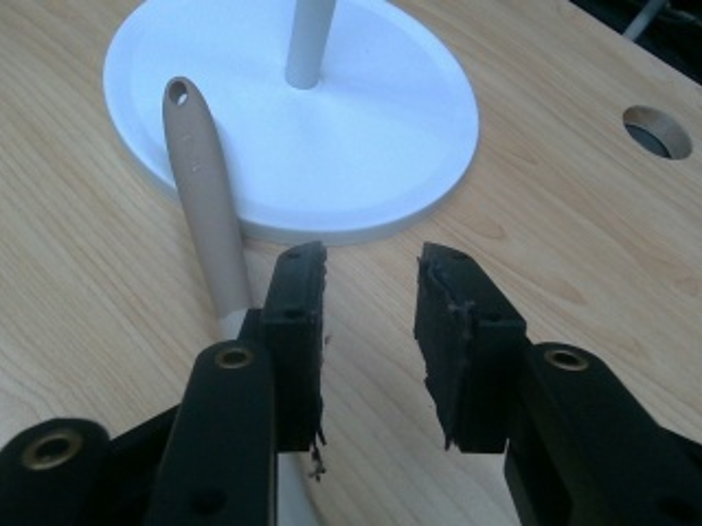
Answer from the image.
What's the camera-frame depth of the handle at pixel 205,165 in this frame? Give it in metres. around 0.203 m
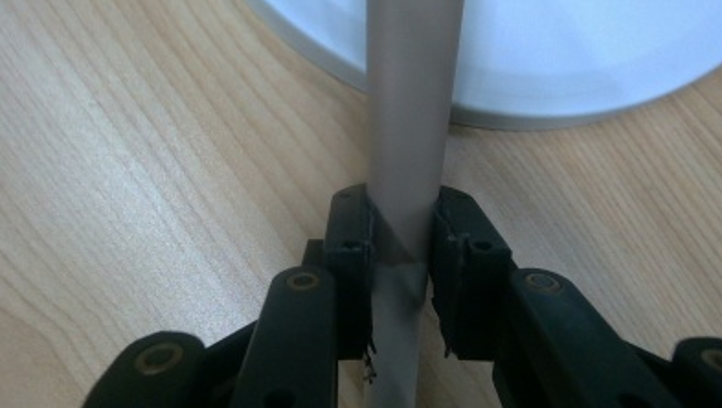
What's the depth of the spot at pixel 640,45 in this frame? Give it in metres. around 0.115 m
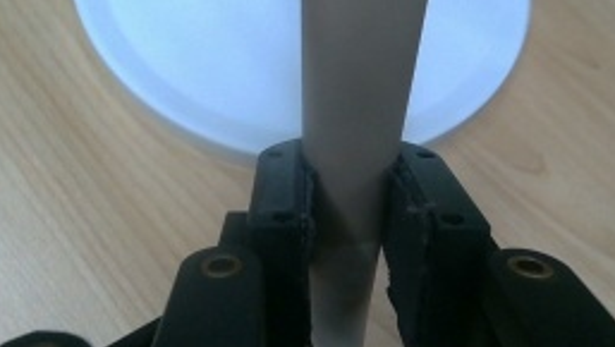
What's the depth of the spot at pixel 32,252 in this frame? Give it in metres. around 0.185 m
